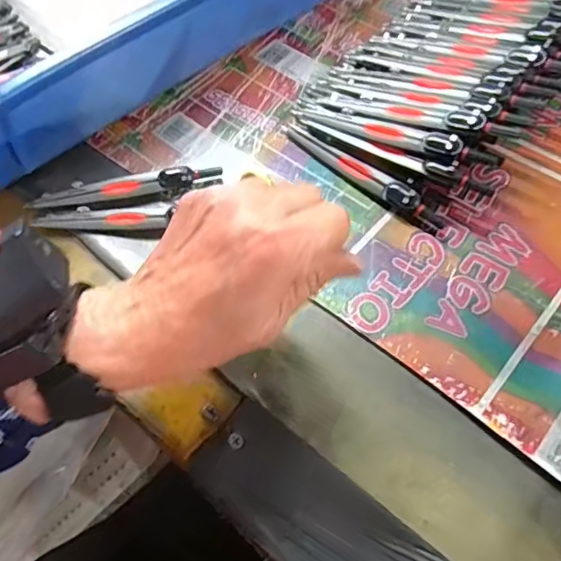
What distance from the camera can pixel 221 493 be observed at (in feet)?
0.840

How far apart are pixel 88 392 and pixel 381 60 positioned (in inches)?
12.58

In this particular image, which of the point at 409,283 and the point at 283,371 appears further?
the point at 409,283

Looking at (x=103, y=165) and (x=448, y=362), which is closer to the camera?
(x=448, y=362)

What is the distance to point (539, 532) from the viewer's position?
26.3 centimetres

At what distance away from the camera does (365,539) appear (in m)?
0.254

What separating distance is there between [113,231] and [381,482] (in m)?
0.213

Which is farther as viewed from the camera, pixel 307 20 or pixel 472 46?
pixel 307 20

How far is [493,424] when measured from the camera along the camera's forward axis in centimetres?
28.8

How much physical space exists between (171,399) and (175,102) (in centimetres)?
23.5

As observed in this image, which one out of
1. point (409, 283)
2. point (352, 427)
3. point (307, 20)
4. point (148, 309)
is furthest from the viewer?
point (307, 20)

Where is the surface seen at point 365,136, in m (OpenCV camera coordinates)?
(0.055, -0.096, 0.366)

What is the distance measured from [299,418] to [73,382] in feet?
0.404

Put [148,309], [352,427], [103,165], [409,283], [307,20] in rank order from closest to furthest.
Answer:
1. [148,309]
2. [352,427]
3. [409,283]
4. [103,165]
5. [307,20]

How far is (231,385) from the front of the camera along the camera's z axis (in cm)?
28.8

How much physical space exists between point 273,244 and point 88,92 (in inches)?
8.38

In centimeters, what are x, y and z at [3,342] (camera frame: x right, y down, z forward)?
(-10.1, 2.3, 18.4)

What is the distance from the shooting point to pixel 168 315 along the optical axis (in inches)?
8.42

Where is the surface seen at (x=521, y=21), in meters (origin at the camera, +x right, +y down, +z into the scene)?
(0.170, -0.187, 0.411)

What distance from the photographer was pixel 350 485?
0.872 feet

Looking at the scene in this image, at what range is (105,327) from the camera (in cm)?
21.5

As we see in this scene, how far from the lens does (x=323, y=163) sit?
37.7cm
